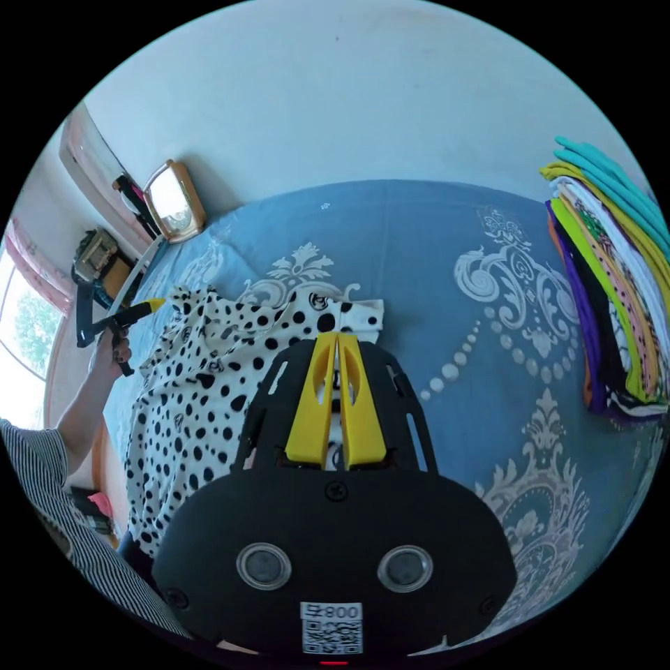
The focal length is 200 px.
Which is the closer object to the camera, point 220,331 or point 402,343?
point 402,343

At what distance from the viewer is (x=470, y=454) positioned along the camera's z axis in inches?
6.83

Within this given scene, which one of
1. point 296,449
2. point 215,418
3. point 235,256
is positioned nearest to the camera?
point 296,449

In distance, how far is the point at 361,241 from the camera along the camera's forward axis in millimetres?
358

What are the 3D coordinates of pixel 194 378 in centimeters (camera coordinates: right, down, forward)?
(-29.5, 7.6, 33.3)

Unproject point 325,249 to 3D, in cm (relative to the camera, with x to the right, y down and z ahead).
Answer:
(-2.6, -18.9, 37.6)

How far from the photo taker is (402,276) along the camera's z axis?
0.300 meters

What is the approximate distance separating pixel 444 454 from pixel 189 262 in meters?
0.939

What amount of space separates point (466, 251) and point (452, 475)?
349mm

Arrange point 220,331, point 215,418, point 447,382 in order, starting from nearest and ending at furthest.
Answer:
point 447,382 < point 215,418 < point 220,331

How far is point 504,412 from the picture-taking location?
17.8cm

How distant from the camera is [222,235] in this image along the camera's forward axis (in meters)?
0.581

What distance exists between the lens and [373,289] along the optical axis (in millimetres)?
306

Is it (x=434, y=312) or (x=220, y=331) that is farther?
(x=220, y=331)

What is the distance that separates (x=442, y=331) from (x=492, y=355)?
7.8 cm

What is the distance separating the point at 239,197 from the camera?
2.069 ft

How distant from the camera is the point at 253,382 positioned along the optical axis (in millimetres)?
289

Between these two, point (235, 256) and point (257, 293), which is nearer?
point (257, 293)

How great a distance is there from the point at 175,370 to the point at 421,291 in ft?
1.791

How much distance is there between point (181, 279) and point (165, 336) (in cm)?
28.5

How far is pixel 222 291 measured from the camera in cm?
43.2

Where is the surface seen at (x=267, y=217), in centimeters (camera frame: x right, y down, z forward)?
(-22.2, -39.0, 52.1)

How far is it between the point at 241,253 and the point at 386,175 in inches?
18.40
